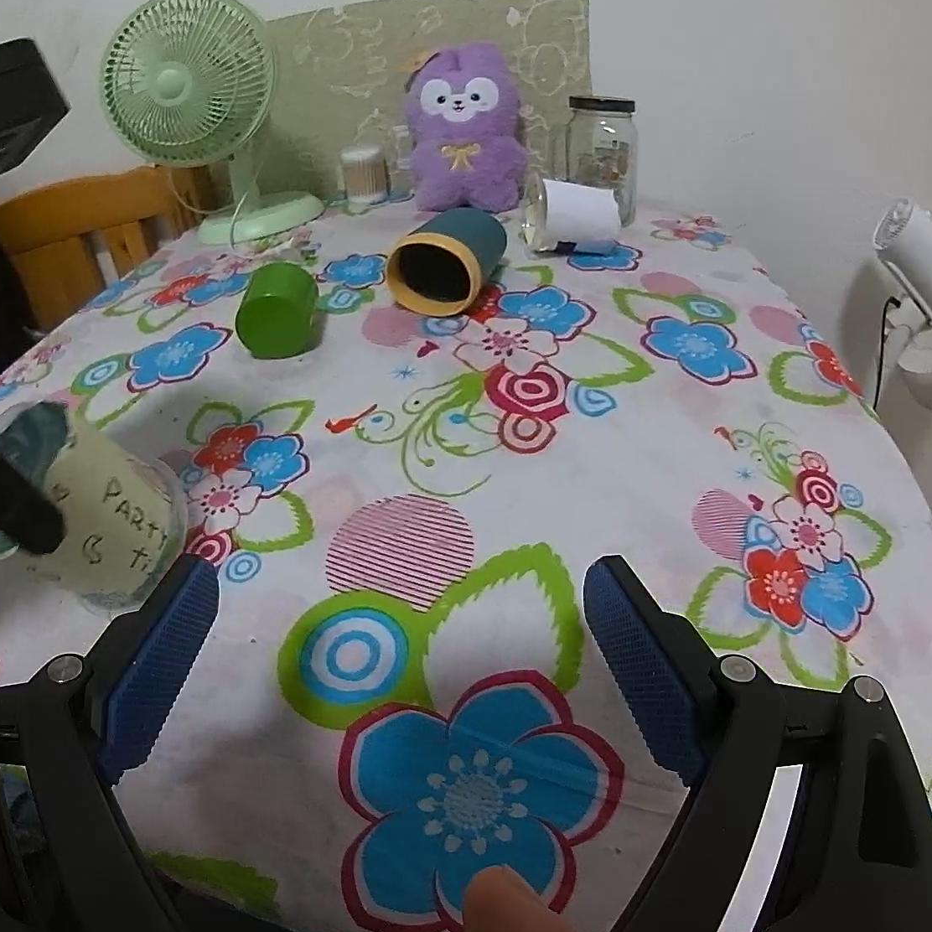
the green cup at 276,315 aperture needed: 4.8 cm.
the green fan at 187,69 depth estimate: 41.3 cm.
depth to the purple plush toy at 462,107: 50.5 cm.
Euclidean the green cup at 276,315–the purple plush toy at 462,107: 37.8 cm.
viewer distance to the green cup at 276,315: 31.4 cm.
